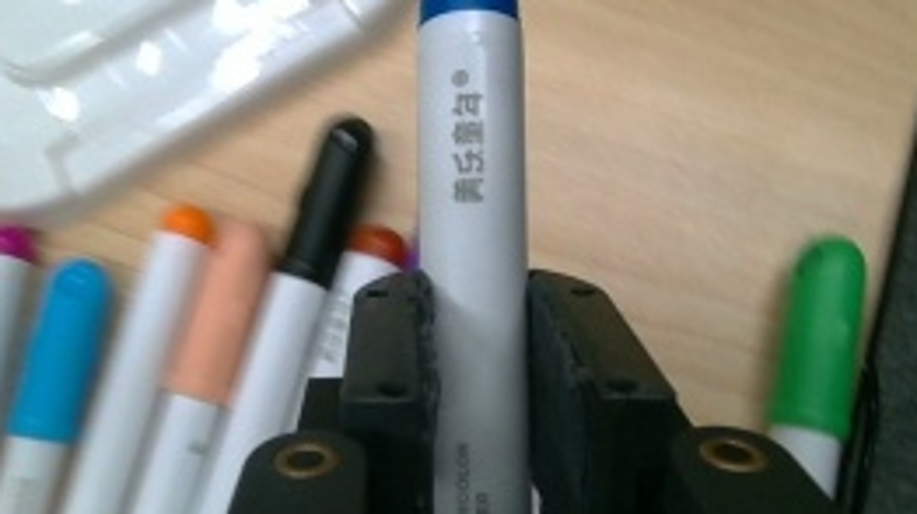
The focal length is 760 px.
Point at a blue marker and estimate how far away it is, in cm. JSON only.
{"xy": [64, 347], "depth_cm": 19.4}
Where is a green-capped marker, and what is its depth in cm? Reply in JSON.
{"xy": [813, 386], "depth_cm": 17.0}
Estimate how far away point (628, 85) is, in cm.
21.1
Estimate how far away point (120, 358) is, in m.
0.192
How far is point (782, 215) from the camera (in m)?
0.197
